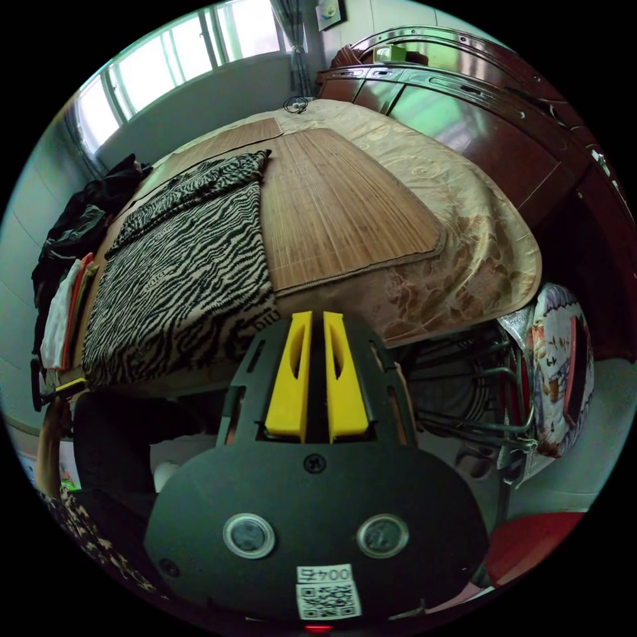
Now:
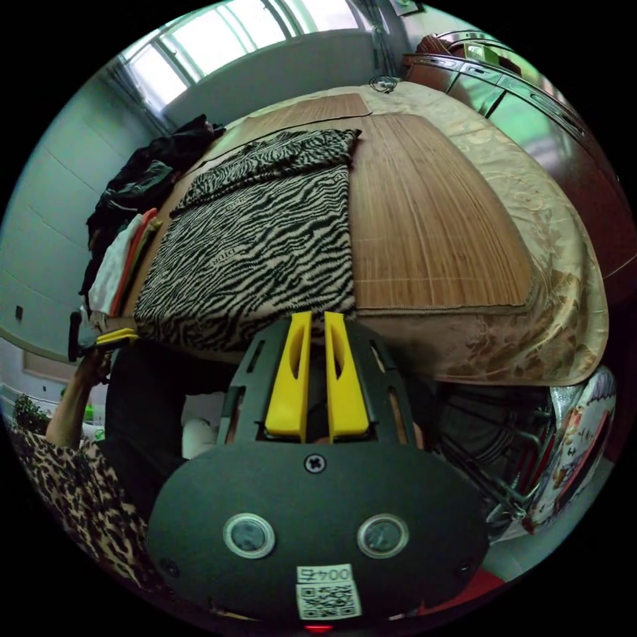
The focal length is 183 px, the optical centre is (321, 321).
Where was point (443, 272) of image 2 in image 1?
[348, 243]
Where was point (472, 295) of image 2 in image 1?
[377, 254]
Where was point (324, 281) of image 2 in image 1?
[242, 276]
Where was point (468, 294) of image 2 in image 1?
[374, 254]
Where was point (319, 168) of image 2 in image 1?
[234, 188]
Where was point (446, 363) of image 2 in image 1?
[379, 326]
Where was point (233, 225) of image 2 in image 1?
[162, 252]
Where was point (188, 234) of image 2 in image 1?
[123, 270]
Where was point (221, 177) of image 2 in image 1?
[149, 212]
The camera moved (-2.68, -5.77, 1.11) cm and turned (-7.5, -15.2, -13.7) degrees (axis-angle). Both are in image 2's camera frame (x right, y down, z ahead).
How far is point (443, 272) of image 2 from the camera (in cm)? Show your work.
Match in image 1: (348, 243)
Lens distortion: too large to triangulate
Estimated depth ~ 19.4 cm
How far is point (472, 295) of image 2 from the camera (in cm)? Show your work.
Match in image 1: (377, 254)
Lens distortion: too large to triangulate
Estimated depth ~ 17.4 cm
